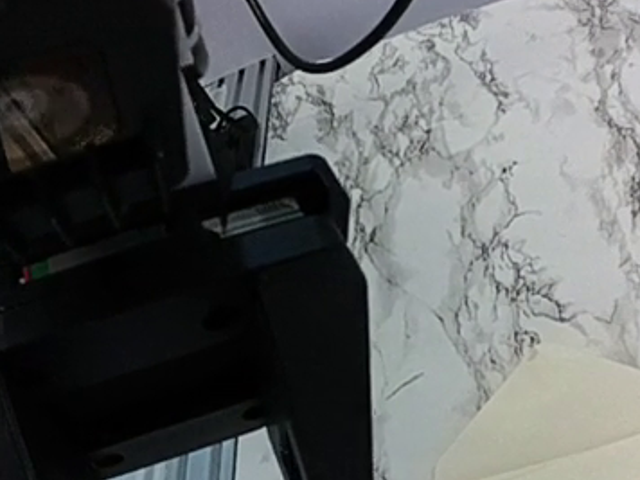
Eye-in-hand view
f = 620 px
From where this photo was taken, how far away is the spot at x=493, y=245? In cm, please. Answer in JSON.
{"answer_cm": 41.7}
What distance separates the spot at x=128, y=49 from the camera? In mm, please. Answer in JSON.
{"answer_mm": 62}
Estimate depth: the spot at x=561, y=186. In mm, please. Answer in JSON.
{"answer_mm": 423}
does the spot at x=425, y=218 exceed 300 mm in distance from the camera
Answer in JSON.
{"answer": true}
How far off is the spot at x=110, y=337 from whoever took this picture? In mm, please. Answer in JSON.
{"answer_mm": 108}
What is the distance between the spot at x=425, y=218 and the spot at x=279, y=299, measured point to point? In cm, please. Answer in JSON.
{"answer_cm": 36.5}
